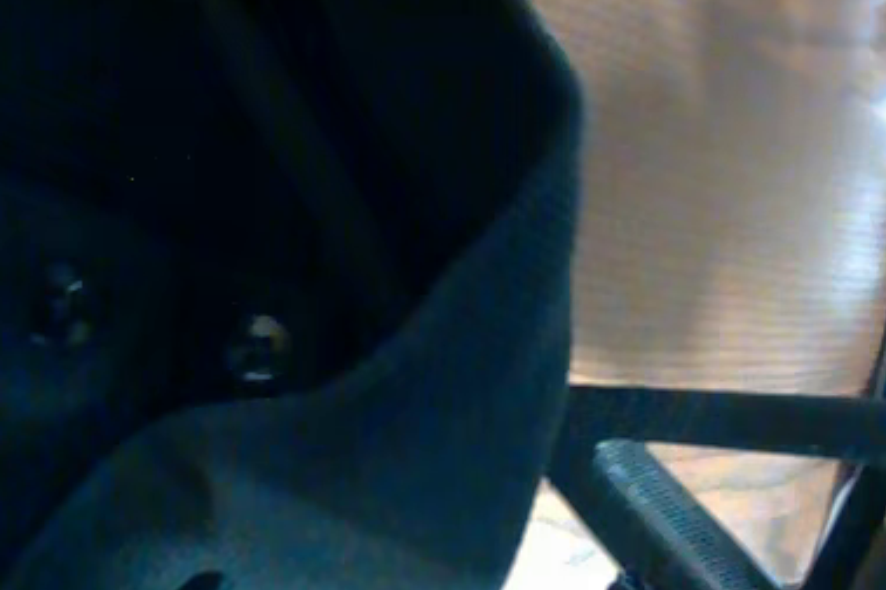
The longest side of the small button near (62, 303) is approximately 14 millimeters.
